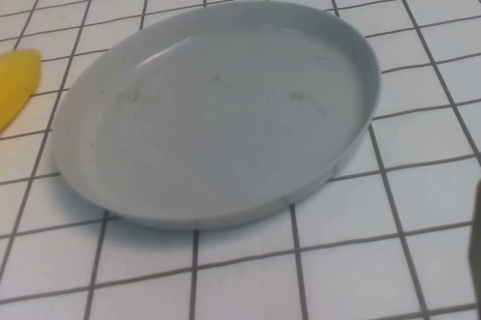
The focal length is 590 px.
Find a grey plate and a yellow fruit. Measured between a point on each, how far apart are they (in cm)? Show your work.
Grey plate: pixel (224, 111), depth ≈ 35.4 cm
Yellow fruit: pixel (15, 70), depth ≈ 38.2 cm
Offset in the image plane ≈ 14.0 cm
Depth offset = 38.2 − 35.4 = 2.8 cm
Distance = √(offset in the image plane² + depth offset²) = √(14.0² + 2.8²) = 14.3 cm
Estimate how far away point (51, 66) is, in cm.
42.1
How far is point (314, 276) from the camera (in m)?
0.262
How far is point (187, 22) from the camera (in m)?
0.419
